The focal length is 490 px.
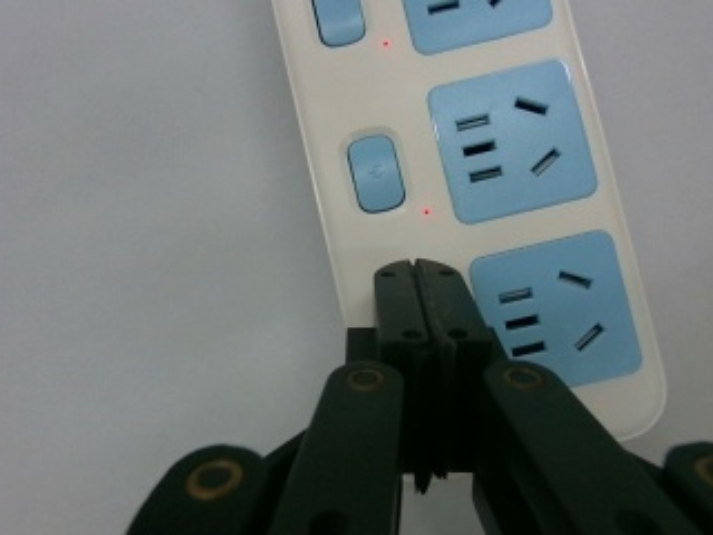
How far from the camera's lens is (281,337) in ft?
0.475

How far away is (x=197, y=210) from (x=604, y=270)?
11.4cm

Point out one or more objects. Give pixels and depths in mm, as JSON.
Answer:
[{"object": "blue rocker switch", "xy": [375, 174], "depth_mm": 116}, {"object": "small red light", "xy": [426, 210], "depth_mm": 114}]

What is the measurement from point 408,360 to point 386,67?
0.075m

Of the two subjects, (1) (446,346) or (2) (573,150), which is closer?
(1) (446,346)

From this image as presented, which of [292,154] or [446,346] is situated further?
[292,154]

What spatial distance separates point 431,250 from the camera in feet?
0.373

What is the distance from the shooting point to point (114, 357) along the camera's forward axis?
0.487 ft

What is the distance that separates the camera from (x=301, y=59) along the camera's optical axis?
0.119m

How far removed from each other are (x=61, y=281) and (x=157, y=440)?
0.057 m

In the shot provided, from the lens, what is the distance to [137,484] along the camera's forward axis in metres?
0.146

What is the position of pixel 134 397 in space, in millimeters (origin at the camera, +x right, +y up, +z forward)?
(-66, -39, 147)

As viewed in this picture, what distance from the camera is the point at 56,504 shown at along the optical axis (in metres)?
0.148

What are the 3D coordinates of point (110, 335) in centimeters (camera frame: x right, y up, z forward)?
(-7.4, -2.1, 14.9)

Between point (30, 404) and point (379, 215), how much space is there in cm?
12.3

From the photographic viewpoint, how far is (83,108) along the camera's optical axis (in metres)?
0.153

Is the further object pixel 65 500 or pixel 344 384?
pixel 65 500

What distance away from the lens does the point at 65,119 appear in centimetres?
15.3
